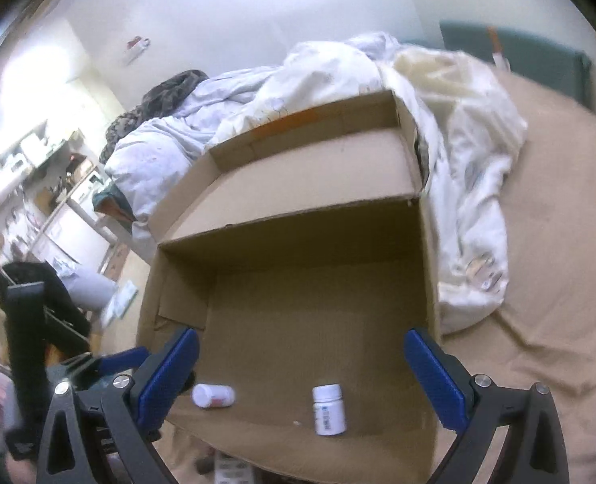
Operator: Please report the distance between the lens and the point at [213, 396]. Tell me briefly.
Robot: Around 21.5 centimeters.
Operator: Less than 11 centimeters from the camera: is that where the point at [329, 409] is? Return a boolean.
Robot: false
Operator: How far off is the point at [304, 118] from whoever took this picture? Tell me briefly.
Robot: I'd say 30.0 centimeters.
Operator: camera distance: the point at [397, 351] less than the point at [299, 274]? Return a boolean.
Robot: true
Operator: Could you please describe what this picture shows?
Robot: A gripper with blue pads is held over an open cardboard box containing two small white bottles, with crumpled pale sheeting behind it and a cluttered room in the background.
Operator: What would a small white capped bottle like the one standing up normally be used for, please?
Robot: Holding pills or similar contents
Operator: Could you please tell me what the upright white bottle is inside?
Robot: The upright white bottle is inside an open cardboard box.
